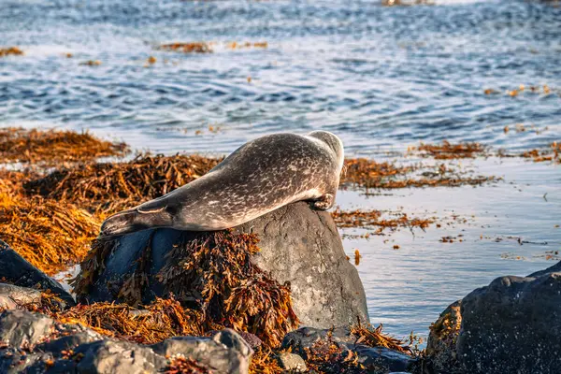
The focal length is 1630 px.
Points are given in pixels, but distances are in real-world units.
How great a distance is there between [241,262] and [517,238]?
5.99 m

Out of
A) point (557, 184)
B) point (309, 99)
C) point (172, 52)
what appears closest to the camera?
point (557, 184)

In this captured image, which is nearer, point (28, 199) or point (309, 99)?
point (28, 199)

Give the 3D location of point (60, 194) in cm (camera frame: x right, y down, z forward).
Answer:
(-274, 10, 2030)

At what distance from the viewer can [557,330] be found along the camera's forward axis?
7.79m

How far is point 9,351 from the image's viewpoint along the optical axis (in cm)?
714

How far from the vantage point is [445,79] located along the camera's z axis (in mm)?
42906

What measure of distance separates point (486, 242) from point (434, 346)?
7.02 m

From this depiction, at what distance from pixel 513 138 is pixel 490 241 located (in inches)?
477

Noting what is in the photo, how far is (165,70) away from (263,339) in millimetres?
40079

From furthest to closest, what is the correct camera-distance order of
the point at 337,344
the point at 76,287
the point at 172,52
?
1. the point at 172,52
2. the point at 76,287
3. the point at 337,344

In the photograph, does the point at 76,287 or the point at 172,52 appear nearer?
the point at 76,287

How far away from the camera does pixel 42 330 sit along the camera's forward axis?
734 cm

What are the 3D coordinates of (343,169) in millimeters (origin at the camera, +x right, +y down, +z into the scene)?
(543, -149, 14039)

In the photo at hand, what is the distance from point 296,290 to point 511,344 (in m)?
3.29

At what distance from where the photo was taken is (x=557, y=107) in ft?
112

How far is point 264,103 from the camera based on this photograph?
38.2 metres

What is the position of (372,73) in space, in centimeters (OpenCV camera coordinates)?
(260, -321, 4616)

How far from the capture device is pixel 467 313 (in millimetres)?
8453

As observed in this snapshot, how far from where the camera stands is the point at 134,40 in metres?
71.8

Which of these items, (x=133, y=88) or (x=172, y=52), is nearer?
(x=133, y=88)

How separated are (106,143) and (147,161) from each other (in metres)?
8.61

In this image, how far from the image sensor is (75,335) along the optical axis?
23.8 feet
